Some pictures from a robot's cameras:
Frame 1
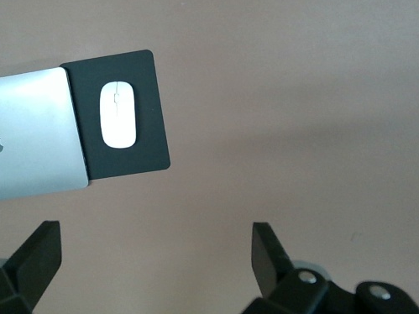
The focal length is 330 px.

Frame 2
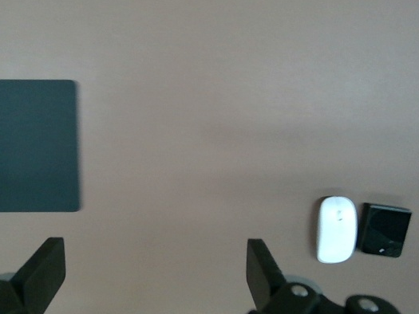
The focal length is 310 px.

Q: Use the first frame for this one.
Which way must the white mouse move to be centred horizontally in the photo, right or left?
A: right
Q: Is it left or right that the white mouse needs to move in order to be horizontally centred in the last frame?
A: left
